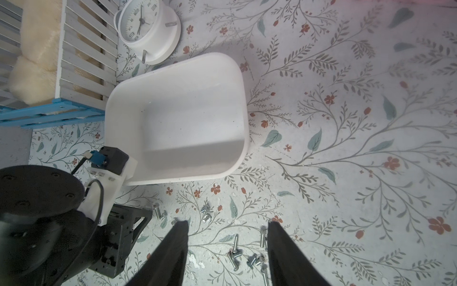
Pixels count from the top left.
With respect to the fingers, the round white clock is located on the left.
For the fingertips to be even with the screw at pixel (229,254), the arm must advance 3.5 inches.
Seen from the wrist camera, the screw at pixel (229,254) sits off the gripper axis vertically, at 7.0 inches down.
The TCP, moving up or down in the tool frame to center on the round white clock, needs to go 5.4 inches up.
